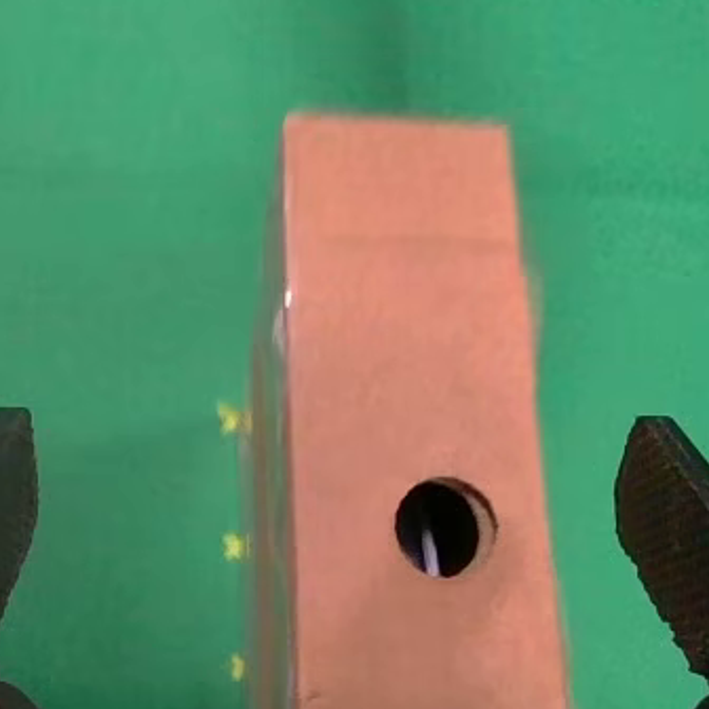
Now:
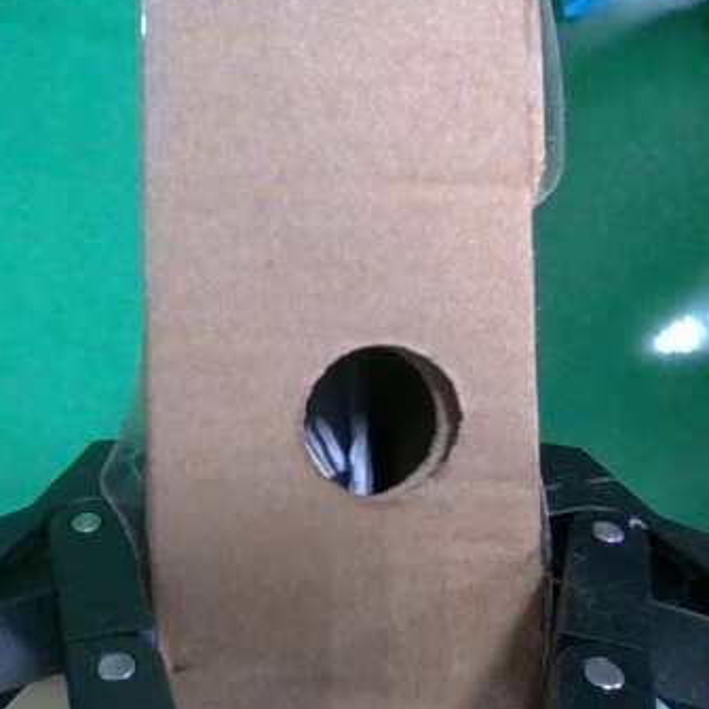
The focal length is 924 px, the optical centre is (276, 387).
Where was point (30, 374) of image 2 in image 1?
[621, 640]
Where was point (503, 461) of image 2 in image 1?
moved
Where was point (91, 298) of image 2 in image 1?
hidden
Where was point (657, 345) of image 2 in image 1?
out of view
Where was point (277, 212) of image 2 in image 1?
moved
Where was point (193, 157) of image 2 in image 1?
moved
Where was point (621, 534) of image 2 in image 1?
on the gripper
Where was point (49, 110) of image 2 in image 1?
[601, 293]
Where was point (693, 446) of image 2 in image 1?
out of view
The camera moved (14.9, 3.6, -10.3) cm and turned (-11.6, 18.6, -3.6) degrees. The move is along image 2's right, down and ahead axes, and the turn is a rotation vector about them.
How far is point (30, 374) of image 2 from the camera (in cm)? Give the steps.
Match in image 1: (621, 640)
Lens distortion: small
Corrected for the turn = (621, 640) rotated by (11.6, -18.6, 3.6) degrees = (291, 447)
Parallax in x = 291 − 30 = 261 px
Pixels from centre = 291 − 276 = 15 px
Depth = (focal length × move right − pixels from centre × move ahead) / parallax = (924 × 14.9 − 15 × (-10.3)) / 261 = (13767.6 − (-154.5)) / 261 = 13922.1 / 261 = 53.3 cm
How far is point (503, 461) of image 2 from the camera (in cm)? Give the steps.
Match in image 1: it moved, so can't triangulate
Estimated depth ≈ 11.6 cm
